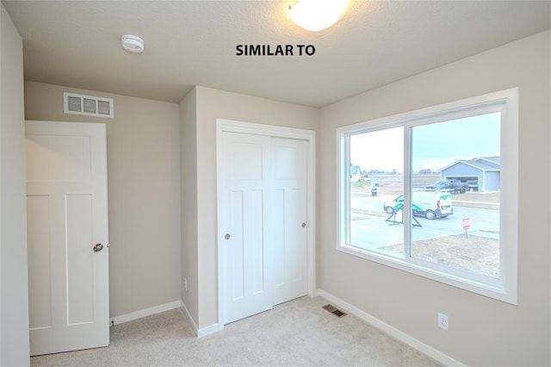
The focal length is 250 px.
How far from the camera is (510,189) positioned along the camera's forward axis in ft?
5.58

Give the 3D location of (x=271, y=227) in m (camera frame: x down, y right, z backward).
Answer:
(0.53, -0.05, -2.98)

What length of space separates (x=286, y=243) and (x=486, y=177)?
208 centimetres

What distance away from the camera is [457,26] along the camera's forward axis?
1.51 meters

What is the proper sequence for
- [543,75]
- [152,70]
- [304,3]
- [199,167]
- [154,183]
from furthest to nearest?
[154,183]
[199,167]
[152,70]
[543,75]
[304,3]

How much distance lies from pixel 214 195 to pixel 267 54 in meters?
1.40

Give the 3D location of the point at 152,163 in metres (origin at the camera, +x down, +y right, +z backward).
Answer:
(-0.24, -1.43, -2.88)

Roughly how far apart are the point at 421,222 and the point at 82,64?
10.6 feet

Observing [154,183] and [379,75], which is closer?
[379,75]

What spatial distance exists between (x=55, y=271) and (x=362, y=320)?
3.02 m

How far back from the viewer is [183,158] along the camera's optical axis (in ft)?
9.38

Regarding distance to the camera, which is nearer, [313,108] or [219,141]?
[219,141]

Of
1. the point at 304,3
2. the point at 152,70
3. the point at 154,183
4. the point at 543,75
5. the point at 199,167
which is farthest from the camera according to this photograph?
the point at 154,183

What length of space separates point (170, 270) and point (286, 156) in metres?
1.99

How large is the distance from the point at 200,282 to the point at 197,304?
0.74 feet

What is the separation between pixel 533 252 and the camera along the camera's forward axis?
1626 mm

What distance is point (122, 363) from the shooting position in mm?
2076

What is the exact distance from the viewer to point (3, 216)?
1282mm

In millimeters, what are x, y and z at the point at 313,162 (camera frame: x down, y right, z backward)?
(-276, 501, -3223)

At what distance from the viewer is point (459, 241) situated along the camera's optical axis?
6.82ft

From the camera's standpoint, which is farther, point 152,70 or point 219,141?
point 219,141

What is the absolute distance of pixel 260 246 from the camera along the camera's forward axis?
2.89m

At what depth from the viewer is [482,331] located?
1845 mm
